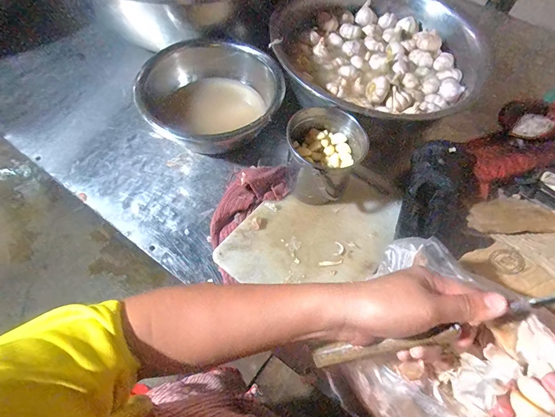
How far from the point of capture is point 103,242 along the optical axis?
142.9 cm

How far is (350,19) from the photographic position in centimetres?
75.6

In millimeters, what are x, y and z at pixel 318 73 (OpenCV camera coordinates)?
(89, -289, 671)

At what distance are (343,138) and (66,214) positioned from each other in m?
1.475

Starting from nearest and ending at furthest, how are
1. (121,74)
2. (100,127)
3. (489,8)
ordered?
(100,127)
(121,74)
(489,8)

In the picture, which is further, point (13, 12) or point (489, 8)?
point (489, 8)

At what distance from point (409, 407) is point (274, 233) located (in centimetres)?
32.2

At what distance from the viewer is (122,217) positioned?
598 mm

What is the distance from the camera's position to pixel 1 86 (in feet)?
2.530

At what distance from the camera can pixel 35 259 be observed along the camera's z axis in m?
1.430

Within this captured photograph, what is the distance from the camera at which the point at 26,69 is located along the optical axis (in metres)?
0.760

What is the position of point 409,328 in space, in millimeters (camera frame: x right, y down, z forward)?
(101, 92, 240)

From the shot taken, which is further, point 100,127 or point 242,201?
point 100,127

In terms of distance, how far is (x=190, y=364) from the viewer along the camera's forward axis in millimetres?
274

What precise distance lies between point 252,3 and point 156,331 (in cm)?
62.0

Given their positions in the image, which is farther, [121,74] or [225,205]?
[121,74]

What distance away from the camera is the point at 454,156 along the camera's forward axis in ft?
1.901

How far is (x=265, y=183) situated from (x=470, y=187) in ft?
1.262

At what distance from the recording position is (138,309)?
278 millimetres

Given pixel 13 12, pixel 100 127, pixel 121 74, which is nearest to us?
pixel 13 12

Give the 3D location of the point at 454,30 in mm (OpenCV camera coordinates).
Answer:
(440, -440, 778)

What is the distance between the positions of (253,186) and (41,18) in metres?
0.607

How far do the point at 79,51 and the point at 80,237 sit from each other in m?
0.923
